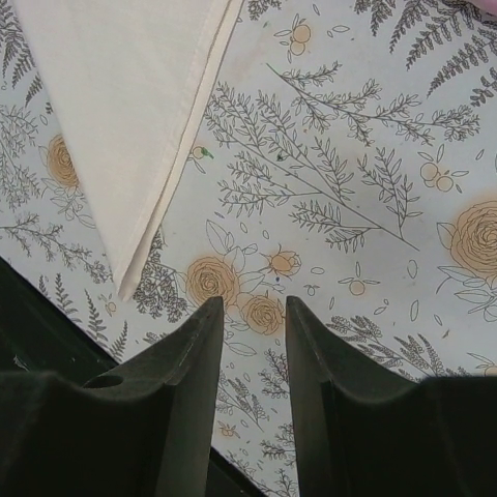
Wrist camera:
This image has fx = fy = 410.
For the napkin at pixel <121, 94>, what's the left/right correction for the gripper? Roughly is fine. Write numbers in words.
Answer: left by nine centimetres
With 40 centimetres more along my pointing direction, would I still be short of the napkin at pixel <121, 94>? Write 1 for yes and 0 for no.
Answer: 0
